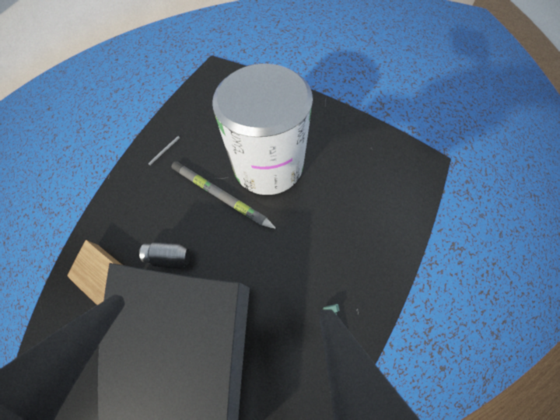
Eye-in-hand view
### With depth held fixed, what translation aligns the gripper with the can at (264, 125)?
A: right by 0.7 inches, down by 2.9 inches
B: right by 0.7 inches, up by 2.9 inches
B

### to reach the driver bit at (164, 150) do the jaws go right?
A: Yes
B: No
B

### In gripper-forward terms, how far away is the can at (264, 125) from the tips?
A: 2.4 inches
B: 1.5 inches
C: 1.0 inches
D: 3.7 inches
D

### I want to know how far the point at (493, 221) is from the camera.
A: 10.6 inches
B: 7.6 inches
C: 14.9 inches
A

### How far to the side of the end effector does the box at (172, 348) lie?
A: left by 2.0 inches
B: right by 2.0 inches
A

